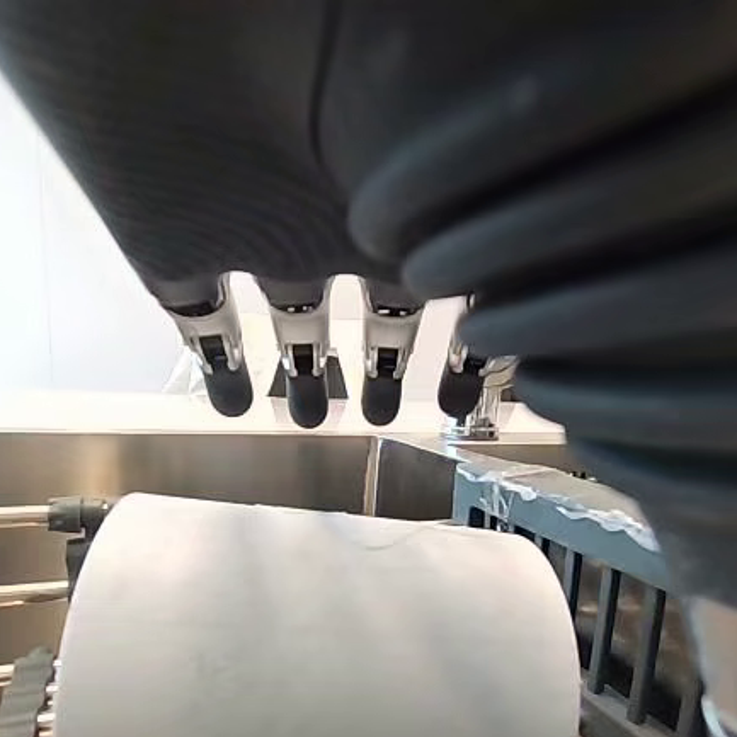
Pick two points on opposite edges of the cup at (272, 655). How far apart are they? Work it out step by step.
True size ≈ 9.4 cm
Opposite edges: (58, 655), (576, 655)
Size in the image = 576 - 58 = 518 px
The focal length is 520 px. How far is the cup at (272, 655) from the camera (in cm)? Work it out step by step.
Distance from the camera = focal length * true size / size in the image = 520 * 9.4 / 518 = 9.4 cm
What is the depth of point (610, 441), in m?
0.069
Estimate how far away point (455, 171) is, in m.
0.058
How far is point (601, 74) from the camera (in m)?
0.045
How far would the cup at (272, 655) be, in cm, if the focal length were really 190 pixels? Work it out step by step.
Distance from the camera = focal length * true size / size in the image = 190 * 9.4 / 518 = 3.4 cm
